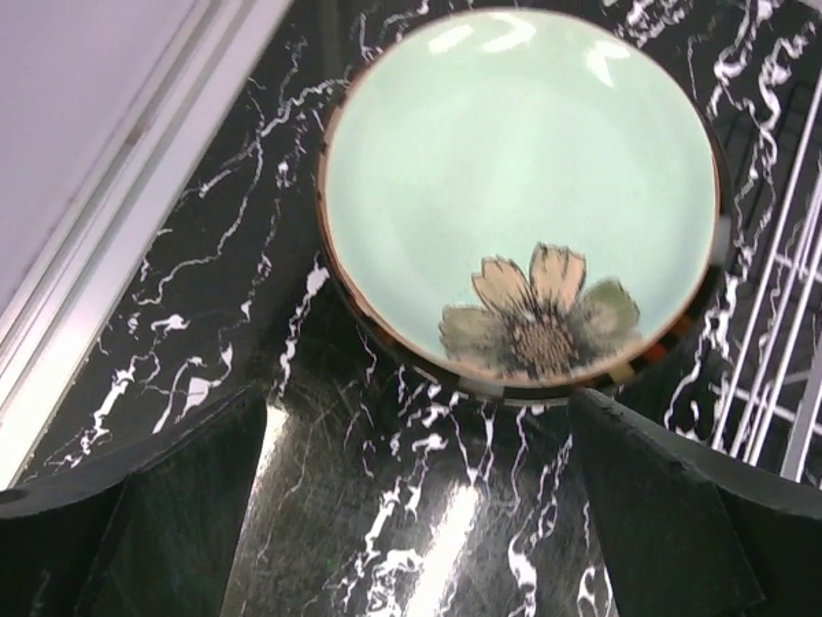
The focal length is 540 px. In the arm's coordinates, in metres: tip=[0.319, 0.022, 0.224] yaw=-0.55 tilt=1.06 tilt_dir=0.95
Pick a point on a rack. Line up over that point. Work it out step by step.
Rack: at (804, 405)
Where the gripper would land: (382, 422)
Gap right in the image: about 0.317 m
Gap up in the image: about 0.015 m
Image right, in the arm's axes = (cos(yaw), sin(yaw)) = (cos(-0.55), sin(-0.55)) = (0.853, -0.523)
Image up, in the arm's axes = (-sin(yaw), cos(yaw)) = (0.523, 0.853)
Move = gap right * image right + gap up * image up = 0.317 * (0.853, -0.523) + 0.015 * (0.523, 0.853) = (0.278, -0.153) m
New position = tip + move = (0.319, 0.022) + (0.278, -0.153) = (0.597, -0.131) m
Length of the move = sqrt(0.278^2 + (-0.153)^2) = 0.317 m
Lined up to begin with (within 0.02 m)? 0.317 >= 0.02, so no
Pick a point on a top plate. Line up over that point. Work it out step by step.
Top plate: at (518, 185)
Where the gripper would land: (382, 422)
Gap right in the image: about 0.066 m
Gap up in the image: about 0.125 m
Image right, in the arm's axes = (cos(yaw), sin(yaw)) = (cos(-0.55), sin(-0.55)) = (0.853, -0.523)
Image up, in the arm's axes = (-sin(yaw), cos(yaw)) = (0.523, 0.853)
Move = gap right * image right + gap up * image up = 0.066 * (0.853, -0.523) + 0.125 * (0.523, 0.853) = (0.122, 0.072) m
New position = tip + move = (0.319, 0.022) + (0.122, 0.072) = (0.441, 0.094) m
Length of the move = sqrt(0.122^2 + 0.072^2) = 0.142 m
Lined up to begin with (within 0.02 m)? 0.142 >= 0.02, so no
